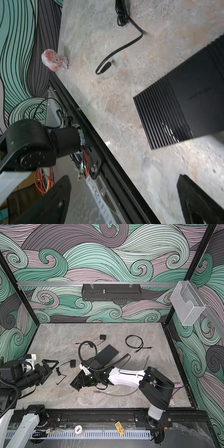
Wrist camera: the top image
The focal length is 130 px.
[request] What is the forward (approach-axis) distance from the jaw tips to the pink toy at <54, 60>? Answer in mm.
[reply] 289
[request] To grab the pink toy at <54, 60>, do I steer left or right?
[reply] left
